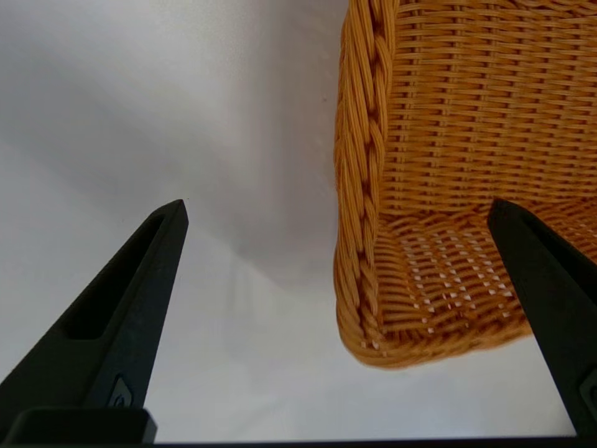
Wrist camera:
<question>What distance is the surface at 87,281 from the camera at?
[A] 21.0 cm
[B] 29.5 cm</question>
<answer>[A]</answer>
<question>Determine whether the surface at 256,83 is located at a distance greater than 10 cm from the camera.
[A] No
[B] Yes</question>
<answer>[B]</answer>
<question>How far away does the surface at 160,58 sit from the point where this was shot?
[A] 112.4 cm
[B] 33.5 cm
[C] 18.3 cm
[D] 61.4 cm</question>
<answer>[C]</answer>
